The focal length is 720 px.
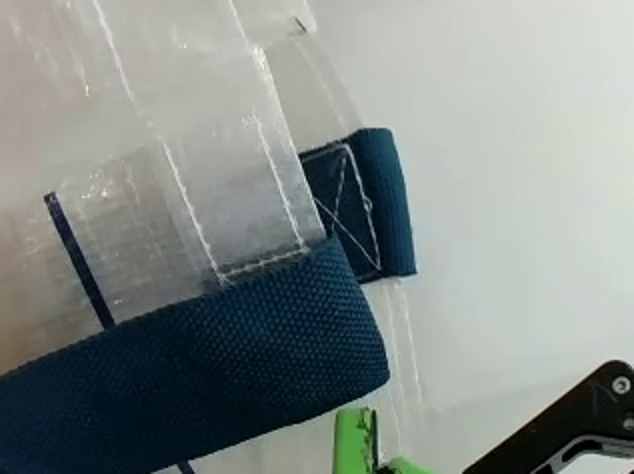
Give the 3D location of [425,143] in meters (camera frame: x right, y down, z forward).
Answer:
(0.173, -0.154, 1.158)

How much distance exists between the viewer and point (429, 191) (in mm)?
1175

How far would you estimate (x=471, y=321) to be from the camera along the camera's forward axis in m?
1.22

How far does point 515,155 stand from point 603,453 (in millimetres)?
999

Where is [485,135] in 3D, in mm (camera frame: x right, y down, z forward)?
(267, -167, 1135)

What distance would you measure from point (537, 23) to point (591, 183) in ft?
0.91

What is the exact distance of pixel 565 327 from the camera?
1.19 metres

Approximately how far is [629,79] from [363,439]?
1109 mm

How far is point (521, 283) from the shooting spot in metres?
1.18

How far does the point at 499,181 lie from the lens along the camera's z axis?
3.768ft

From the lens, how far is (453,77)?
1125 millimetres

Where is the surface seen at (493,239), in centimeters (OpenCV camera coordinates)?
(29.1, 0.2, 117.3)

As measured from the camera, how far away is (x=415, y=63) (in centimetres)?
113.5

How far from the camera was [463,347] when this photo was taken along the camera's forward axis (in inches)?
48.50

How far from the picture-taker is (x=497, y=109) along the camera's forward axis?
1.12 metres
